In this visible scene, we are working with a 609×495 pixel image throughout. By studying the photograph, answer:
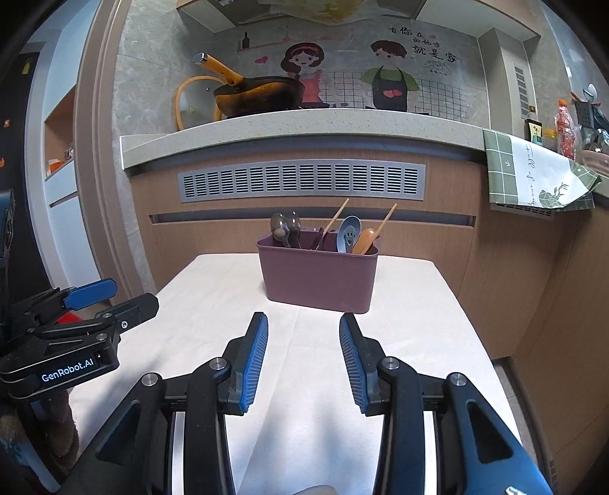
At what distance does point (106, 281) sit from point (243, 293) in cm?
27.8

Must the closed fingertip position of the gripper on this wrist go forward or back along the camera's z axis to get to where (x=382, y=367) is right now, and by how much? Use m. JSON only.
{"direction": "back", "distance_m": 0.056}

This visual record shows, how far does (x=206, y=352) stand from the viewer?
0.953 feet

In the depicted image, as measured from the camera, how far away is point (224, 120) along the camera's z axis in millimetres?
425

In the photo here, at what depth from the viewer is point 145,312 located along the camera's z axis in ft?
0.446

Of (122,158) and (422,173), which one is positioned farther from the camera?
(122,158)

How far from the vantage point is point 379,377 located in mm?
71

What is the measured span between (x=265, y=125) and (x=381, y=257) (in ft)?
1.268

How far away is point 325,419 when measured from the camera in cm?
20.1

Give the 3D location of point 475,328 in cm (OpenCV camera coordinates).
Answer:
(54.4, 21.9, 56.7)

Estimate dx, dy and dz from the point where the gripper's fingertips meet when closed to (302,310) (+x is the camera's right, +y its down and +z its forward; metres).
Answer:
(-0.002, 0.048, 0.243)

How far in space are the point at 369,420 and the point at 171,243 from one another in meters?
0.645

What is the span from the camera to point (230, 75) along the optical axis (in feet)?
1.507

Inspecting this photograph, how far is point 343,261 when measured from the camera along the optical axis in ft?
1.059

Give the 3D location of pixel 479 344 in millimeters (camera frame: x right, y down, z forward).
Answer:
(263, 127, 258)

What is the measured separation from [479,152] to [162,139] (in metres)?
0.758

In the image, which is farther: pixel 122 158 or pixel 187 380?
pixel 122 158

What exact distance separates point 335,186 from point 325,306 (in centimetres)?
25.6

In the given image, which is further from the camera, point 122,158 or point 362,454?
point 122,158

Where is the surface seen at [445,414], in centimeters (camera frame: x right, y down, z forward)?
(4.5, 4.9, 5.1)

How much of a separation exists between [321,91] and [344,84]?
106 mm

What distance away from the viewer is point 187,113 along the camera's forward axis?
0.697 m

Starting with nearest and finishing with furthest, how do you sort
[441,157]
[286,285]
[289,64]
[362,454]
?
[362,454] < [286,285] < [441,157] < [289,64]

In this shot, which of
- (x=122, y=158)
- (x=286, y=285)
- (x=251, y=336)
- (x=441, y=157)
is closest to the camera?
(x=251, y=336)

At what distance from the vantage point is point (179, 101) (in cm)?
64.0

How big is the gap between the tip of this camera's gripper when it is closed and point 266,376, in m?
0.173

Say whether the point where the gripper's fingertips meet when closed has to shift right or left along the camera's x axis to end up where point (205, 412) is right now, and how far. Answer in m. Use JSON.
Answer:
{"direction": "left", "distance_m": 0.028}
